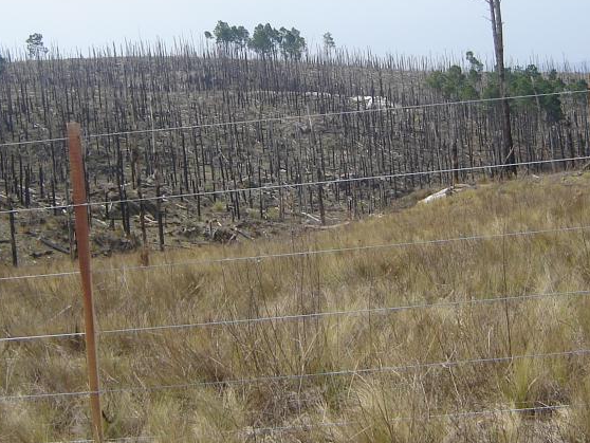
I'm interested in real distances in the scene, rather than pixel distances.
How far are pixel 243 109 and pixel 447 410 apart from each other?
5026 centimetres

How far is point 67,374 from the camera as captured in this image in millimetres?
4924

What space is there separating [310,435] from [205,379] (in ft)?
3.96

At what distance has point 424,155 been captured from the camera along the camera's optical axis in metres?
47.8

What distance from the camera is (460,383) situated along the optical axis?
4024mm

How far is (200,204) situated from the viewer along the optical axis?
39278 millimetres

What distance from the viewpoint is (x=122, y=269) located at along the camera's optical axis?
256 inches

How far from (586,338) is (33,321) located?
4.16 m

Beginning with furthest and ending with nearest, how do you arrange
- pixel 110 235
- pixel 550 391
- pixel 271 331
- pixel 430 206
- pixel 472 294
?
pixel 110 235 → pixel 430 206 → pixel 472 294 → pixel 271 331 → pixel 550 391

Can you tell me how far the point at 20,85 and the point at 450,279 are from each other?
177 feet

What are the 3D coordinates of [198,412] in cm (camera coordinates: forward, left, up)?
(405, 50, -99)

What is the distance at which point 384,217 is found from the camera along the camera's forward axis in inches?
543

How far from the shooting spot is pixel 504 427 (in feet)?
11.5

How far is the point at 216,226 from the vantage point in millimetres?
35310

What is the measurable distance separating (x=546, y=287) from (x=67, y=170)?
37143 mm

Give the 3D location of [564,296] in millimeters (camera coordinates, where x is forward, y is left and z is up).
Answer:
(5181, -1834, -507)

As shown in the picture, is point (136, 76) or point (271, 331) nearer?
point (271, 331)

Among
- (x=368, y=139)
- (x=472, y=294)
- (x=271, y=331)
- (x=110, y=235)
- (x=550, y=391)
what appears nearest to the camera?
(x=550, y=391)

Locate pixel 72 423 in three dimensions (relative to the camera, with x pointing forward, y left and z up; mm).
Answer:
(4334, 1236, -1115)

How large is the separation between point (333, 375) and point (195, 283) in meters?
2.87

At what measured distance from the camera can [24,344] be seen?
5.61 m

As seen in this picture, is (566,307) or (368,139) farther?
(368,139)

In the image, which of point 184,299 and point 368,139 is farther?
point 368,139
